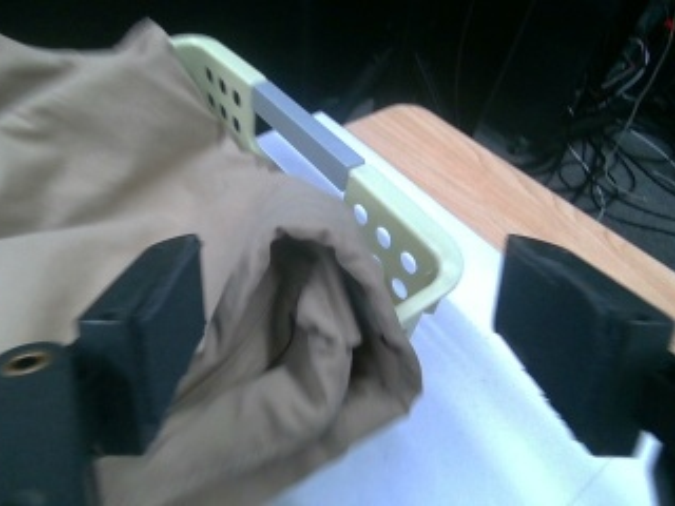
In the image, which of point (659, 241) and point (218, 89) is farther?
point (659, 241)

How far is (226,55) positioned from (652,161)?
64.61 inches

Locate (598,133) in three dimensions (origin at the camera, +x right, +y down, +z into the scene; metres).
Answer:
(0.838, -0.385, 1.517)

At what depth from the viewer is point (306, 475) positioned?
0.180 meters

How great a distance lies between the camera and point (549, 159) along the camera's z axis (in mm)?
1403

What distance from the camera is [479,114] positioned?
122.9 cm

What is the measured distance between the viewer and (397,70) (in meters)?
1.248

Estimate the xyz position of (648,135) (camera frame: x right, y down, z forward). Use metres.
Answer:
(1.033, -0.390, 1.571)

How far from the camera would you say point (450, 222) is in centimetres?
29.1

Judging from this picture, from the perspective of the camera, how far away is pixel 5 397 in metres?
0.054

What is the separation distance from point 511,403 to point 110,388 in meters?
0.193

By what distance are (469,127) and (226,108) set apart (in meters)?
1.119

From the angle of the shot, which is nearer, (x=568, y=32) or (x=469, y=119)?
(x=568, y=32)

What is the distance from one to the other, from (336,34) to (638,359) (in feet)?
3.917

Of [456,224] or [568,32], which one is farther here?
[568,32]

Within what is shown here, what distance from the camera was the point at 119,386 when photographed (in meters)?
0.066

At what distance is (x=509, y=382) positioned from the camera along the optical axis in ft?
0.724

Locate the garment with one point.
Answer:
(311, 325)
